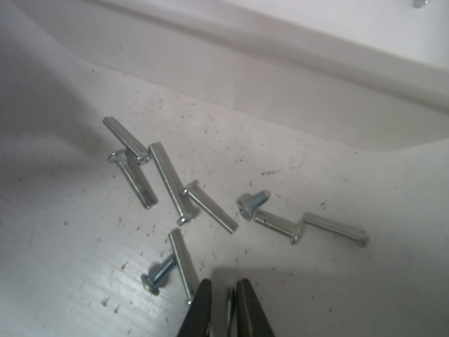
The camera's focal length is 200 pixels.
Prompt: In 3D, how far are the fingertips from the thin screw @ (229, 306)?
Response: Approximately 0.010 m

